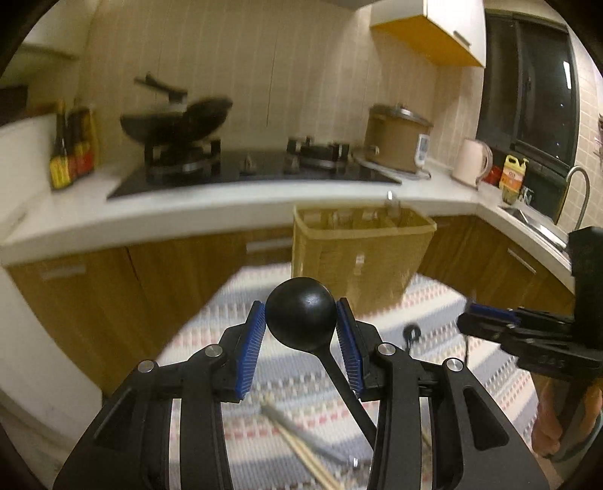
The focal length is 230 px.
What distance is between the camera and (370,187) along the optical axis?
510mm

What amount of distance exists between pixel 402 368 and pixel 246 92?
946mm

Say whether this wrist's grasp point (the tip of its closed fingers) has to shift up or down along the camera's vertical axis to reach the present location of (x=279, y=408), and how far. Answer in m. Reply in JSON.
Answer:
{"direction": "down", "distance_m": 0.138}

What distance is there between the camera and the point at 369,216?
12.17 inches

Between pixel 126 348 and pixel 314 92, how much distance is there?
3.646 ft

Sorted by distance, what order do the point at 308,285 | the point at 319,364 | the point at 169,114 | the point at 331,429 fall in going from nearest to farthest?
the point at 308,285, the point at 331,429, the point at 319,364, the point at 169,114

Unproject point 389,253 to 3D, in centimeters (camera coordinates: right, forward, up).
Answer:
(10.4, 25.9, -0.3)

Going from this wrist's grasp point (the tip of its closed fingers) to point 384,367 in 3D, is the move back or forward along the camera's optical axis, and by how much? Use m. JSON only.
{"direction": "back", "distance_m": 0.060}

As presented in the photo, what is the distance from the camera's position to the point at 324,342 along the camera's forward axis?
11.6 cm

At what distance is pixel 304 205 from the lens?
278mm

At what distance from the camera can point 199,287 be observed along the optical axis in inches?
16.92

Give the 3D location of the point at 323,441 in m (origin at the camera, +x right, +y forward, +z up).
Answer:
(0.023, 0.179, -0.199)

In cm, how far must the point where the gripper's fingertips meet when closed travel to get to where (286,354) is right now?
17.2

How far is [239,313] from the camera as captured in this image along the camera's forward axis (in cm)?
31.5

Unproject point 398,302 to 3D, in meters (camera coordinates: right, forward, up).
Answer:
(0.158, 0.345, -0.084)

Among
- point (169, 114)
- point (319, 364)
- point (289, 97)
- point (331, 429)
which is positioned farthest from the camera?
point (289, 97)

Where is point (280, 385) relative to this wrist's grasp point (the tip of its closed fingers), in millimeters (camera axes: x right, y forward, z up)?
(-23, 104, -121)

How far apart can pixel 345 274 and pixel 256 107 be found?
0.803m

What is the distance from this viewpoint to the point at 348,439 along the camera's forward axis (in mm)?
180

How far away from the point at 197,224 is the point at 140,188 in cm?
18.3

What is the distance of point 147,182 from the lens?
407mm

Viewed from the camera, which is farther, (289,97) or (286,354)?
(289,97)

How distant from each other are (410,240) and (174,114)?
1.606 ft

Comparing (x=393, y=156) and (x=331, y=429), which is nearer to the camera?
(x=331, y=429)

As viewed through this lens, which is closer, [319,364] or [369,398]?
[369,398]

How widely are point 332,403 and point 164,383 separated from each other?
22.0 centimetres

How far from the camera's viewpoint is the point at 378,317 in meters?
0.328
